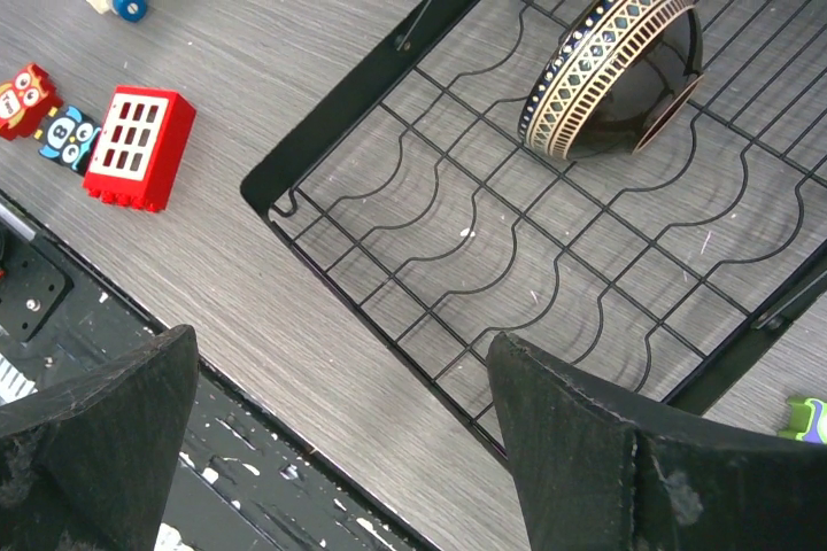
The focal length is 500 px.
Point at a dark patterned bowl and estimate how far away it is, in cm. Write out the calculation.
Pixel: (619, 79)
Endpoints: (538, 79), (700, 79)
Span in the image = 700 - 538 = 162 px
Real span ≈ 8.6 cm
Depth = focal length × real span / span in the image = 500 × 8.6 / 162 = 26.5 cm
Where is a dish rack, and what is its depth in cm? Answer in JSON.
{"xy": [649, 258], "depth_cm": 32.0}
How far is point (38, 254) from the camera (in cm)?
44.2
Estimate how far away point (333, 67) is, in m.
0.418
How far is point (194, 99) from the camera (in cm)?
44.7
